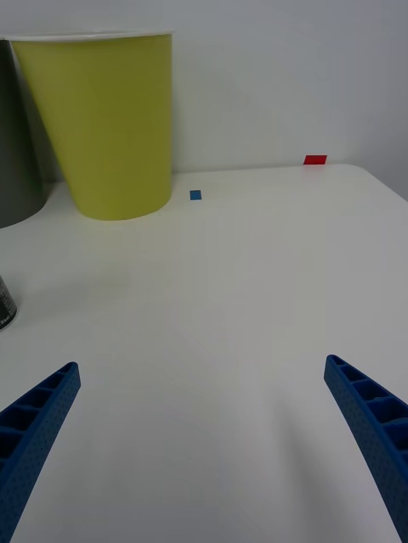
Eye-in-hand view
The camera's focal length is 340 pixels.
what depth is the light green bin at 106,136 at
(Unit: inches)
The light green bin at 106,136 sits about 16.4 in away.
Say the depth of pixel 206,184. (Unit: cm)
Estimated at 60.0 cm.
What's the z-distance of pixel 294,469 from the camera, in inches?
I'd estimate 8.6 in.
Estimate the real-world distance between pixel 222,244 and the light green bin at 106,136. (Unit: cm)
I'd say 20.0 cm.
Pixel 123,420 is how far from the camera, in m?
About 0.250 m.
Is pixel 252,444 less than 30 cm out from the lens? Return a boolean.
true
